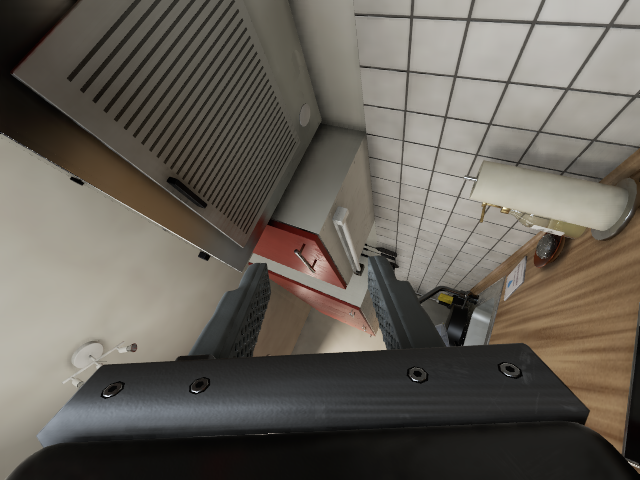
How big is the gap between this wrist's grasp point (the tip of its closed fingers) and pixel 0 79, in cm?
34.7

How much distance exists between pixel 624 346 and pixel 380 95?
2.106ft

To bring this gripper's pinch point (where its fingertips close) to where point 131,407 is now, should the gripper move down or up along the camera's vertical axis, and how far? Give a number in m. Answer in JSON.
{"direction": "down", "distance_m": 0.017}

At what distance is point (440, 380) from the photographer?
0.064 m

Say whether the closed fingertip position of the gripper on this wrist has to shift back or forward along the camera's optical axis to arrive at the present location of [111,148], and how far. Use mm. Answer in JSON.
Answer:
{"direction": "forward", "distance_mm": 191}

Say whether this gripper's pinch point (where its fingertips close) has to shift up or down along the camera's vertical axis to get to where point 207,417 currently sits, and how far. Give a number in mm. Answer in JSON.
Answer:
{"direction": "down", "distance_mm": 17}

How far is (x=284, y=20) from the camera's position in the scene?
0.571 metres

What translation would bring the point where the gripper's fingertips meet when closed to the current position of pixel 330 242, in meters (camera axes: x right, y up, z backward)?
(0.031, 0.013, -0.669)

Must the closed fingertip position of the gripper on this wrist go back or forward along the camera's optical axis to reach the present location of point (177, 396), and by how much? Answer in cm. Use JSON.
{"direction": "back", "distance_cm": 9.8}

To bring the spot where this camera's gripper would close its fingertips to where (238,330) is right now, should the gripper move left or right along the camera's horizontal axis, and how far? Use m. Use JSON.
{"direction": "left", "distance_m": 0.029}

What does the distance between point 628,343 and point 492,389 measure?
586mm

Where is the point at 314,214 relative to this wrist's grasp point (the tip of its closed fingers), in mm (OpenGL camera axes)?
(-13, 86, -587)

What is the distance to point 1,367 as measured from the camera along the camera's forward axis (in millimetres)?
1348

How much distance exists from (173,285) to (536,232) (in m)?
2.206

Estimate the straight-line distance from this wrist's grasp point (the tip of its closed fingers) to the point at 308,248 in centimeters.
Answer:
65.9

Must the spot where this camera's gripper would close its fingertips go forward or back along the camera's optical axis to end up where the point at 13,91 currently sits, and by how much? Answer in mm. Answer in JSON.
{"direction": "forward", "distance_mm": 107}

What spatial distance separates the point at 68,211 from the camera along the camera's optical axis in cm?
139.5

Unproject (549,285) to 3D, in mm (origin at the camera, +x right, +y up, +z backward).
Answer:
(603, -120, -754)

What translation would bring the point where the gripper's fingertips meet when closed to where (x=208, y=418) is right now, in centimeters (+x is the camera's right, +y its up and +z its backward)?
(-2.2, -1.7, 10.4)

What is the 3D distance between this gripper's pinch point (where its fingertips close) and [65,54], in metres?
0.350
